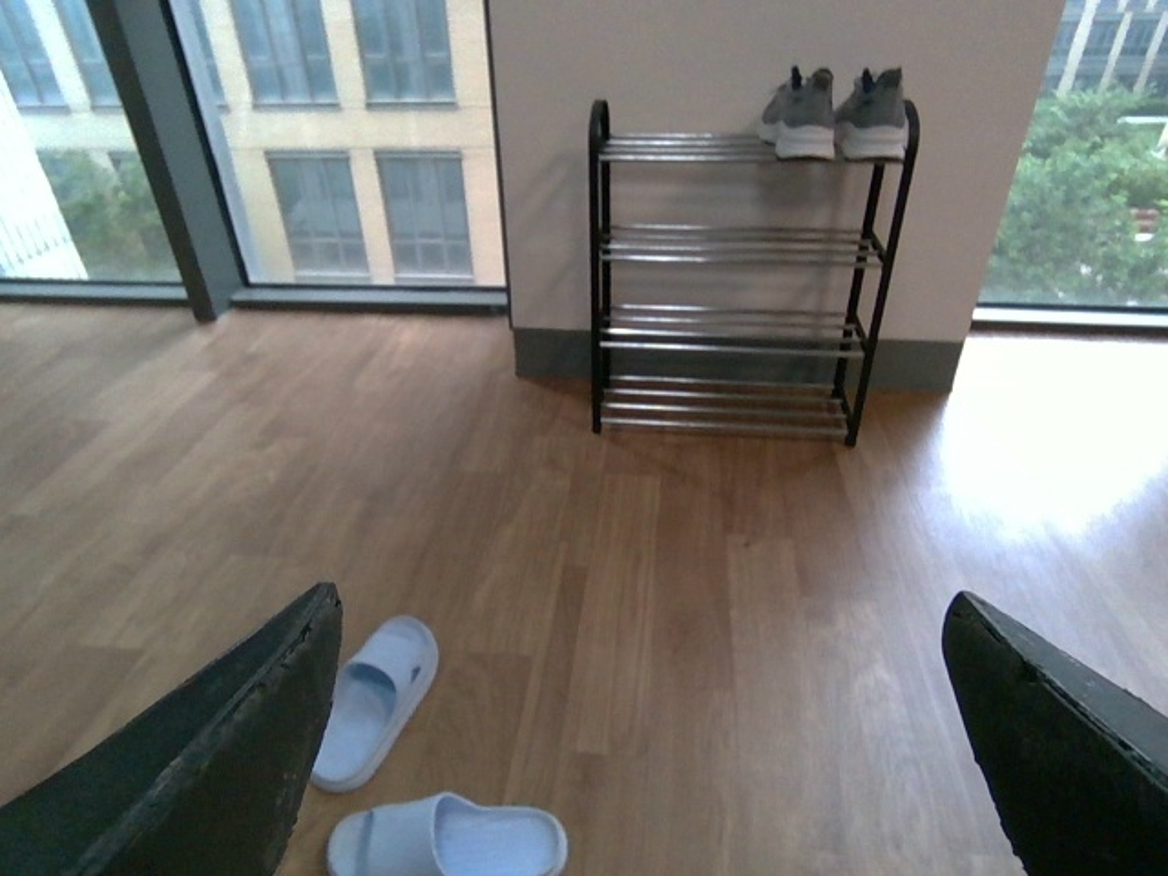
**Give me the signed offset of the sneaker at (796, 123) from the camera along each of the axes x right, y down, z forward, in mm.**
313, -478, 1066

